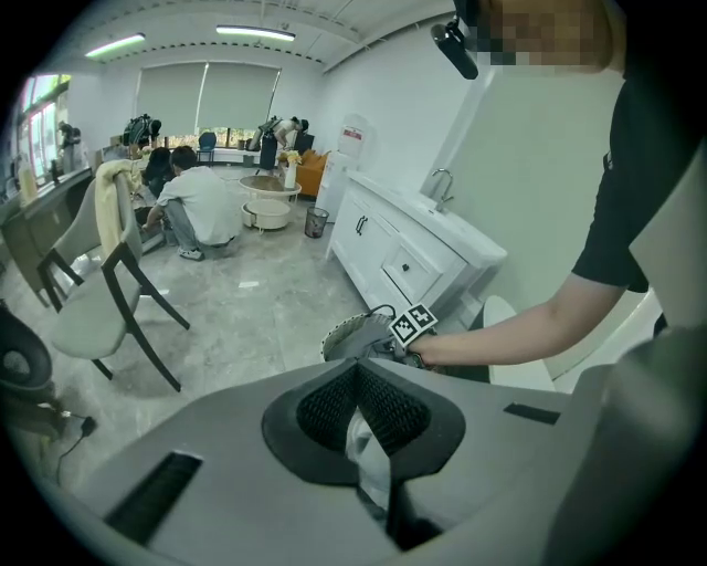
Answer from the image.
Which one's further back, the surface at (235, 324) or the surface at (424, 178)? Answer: the surface at (424, 178)
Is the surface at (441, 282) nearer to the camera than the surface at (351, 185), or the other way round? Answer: the surface at (441, 282)
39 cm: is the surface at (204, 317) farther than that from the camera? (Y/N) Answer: Y
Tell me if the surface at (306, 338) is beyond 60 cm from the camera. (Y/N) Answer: Y
